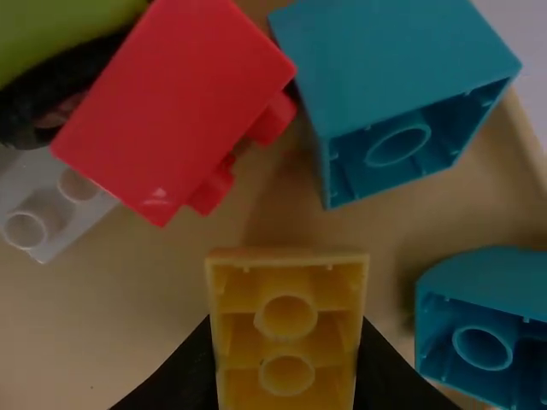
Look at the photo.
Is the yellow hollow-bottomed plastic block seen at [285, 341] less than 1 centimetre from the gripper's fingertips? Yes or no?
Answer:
No.
